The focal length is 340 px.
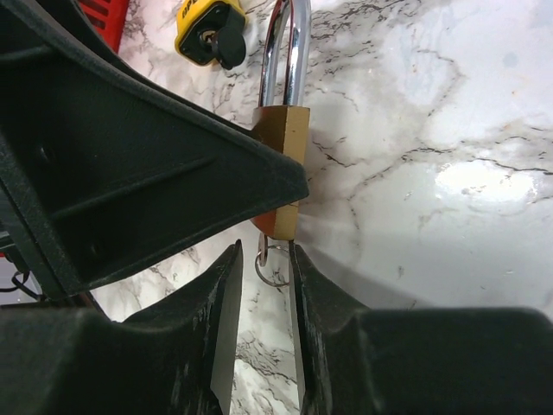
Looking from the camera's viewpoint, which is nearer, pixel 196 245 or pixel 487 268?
pixel 487 268

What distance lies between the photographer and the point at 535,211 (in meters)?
0.10

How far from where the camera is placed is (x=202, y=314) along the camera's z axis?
0.08 meters

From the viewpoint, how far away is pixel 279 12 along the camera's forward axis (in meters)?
0.15

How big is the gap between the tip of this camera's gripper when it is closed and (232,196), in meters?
0.04

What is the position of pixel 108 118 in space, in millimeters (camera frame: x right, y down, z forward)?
(-48, -26, 95)

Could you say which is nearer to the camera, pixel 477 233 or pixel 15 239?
pixel 15 239

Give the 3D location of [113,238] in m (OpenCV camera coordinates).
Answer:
(-0.051, 0.009, 0.104)

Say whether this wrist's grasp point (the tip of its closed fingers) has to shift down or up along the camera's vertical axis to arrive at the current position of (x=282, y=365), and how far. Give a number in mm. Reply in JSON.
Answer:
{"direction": "down", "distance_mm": 59}

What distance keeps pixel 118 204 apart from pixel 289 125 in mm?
62

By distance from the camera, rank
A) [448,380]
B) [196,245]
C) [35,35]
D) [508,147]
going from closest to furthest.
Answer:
1. [448,380]
2. [35,35]
3. [508,147]
4. [196,245]

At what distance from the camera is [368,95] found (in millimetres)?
150

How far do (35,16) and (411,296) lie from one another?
141 mm

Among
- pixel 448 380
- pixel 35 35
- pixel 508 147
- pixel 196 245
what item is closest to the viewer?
pixel 448 380

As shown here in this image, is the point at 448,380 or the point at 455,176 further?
the point at 455,176

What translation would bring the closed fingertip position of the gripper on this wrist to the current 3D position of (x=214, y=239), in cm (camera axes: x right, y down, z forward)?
(-3.6, 0.0, 7.3)

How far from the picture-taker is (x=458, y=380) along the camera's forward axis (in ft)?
0.10

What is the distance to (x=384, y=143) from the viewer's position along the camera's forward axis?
142 millimetres

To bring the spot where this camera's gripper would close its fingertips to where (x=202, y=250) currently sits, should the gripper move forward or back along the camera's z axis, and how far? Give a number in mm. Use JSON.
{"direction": "forward", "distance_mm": 81}

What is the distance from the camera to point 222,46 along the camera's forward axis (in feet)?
0.64

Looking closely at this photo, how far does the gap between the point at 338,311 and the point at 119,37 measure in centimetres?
43.0

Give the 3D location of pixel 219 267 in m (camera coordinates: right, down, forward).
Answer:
(-0.020, 0.020, 0.115)

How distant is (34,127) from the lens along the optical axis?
0.09 metres

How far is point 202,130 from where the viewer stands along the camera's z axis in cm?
10.6

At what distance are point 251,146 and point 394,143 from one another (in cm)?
6.3

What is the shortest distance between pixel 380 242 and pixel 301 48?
0.08m

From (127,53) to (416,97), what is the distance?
349mm
